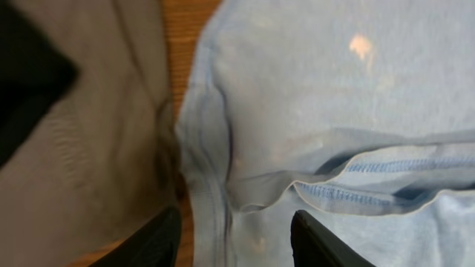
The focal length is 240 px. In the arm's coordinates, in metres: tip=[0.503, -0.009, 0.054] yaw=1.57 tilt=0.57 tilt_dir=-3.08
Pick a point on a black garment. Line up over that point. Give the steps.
Black garment: pixel (37, 71)
Going straight down, the gripper lands at: (240, 199)
Offset right in the picture ≈ -0.077 m
Offset up in the picture ≈ 0.056 m
Picture right, in the arm's axes = (cos(yaw), sin(yaw)) = (cos(1.57), sin(1.57)) = (0.001, 1.000)
Picture up, in the arm's axes = (-sin(yaw), cos(yaw)) = (-1.000, 0.001)
Move = offset right × picture right + offset up × picture up = -0.077 × (0.001, 1.000) + 0.056 × (-1.000, 0.001) = (-0.056, -0.077) m
Goal = tip + move = (0.503, -0.009) + (-0.056, -0.077) = (0.447, -0.086) m
Length of the move = √((-0.056)² + (-0.077)²) = 0.095 m
Lined up before moving (within 0.02 m)? 0.095 ≥ 0.02, so no
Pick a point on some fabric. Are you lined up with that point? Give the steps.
Fabric: pixel (332, 80)
Going straight down, the gripper lands at: (240, 199)
Offset right in the picture ≈ 0.060 m
Offset up in the picture ≈ 0.076 m
Picture right, in the arm's axes = (cos(yaw), sin(yaw)) = (cos(1.57), sin(1.57)) = (0.001, 1.000)
Picture up, in the arm's axes = (-sin(yaw), cos(yaw)) = (-1.000, 0.001)
Move = offset right × picture right + offset up × picture up = 0.060 × (0.001, 1.000) + 0.076 × (-1.000, 0.001) = (-0.076, 0.060) m
Goal = tip + move = (0.503, -0.009) + (-0.076, 0.060) = (0.427, 0.051) m
Length of the move = √((-0.076)² + 0.060²) = 0.097 m
Lined up (within 0.02 m)? 0.097 ≥ 0.02, so no
